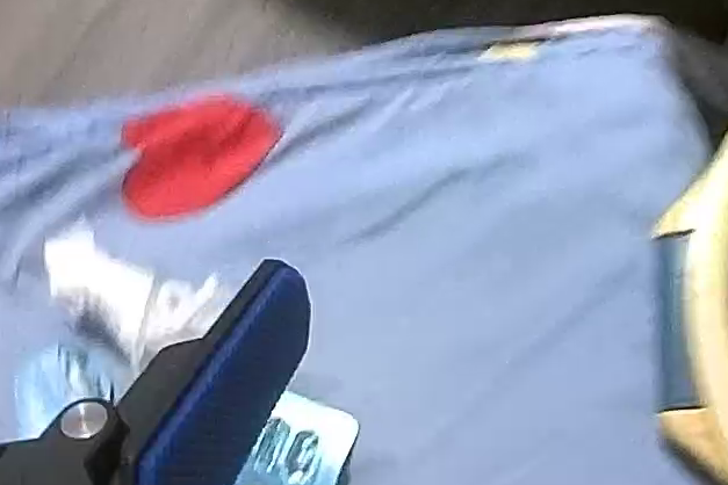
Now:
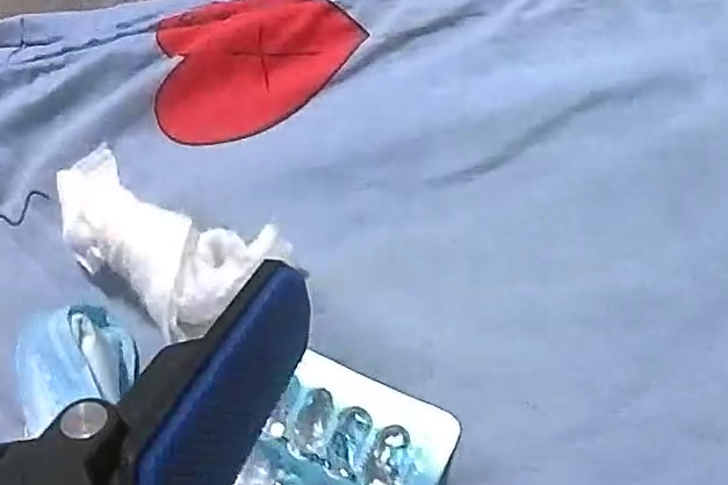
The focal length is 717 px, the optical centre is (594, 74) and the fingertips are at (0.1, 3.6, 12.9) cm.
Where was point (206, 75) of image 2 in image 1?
[163, 163]
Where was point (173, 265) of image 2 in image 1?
[139, 311]
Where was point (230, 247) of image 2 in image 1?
[182, 295]
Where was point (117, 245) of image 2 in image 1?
[95, 298]
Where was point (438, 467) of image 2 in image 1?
[340, 458]
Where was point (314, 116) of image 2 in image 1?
[247, 194]
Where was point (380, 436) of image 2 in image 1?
[297, 438]
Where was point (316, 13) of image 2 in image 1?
[248, 111]
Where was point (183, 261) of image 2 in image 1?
[147, 307]
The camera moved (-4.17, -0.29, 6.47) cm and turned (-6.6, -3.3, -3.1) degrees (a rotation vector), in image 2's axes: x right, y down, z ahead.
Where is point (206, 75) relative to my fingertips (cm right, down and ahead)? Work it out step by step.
In image 1: (163, 163)
Lens distortion: too large to triangulate
Depth by eye ~ 24.8 cm
Right of the camera ~ -15.0 cm
Down from the camera ~ 0.0 cm
Offset = (right, down, depth) - fingertips = (-15.0, 0.0, 24.8) - (0.1, 3.6, 12.9) = (-15.1, -3.6, 11.9) cm
Between the fingers? no
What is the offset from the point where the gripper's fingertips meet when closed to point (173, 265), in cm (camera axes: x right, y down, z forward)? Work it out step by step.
In image 1: (139, 311)
Lens distortion: too large to triangulate
Depth by eye ~ 19.2 cm
Right of the camera ~ -13.3 cm
Down from the camera ~ 6.0 cm
Offset = (right, down, depth) - fingertips = (-13.3, 6.0, 19.2) - (0.1, 3.6, 12.9) = (-13.4, 2.4, 6.3) cm
Between the fingers? no
